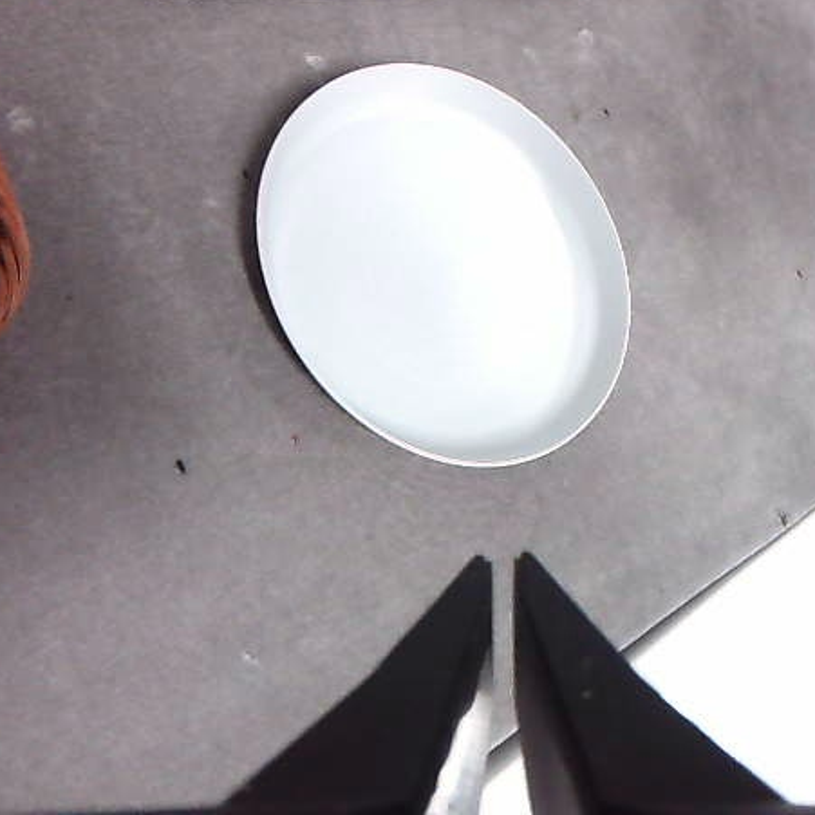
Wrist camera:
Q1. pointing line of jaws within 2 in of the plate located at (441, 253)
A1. yes

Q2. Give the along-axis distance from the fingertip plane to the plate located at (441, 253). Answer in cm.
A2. 26.5

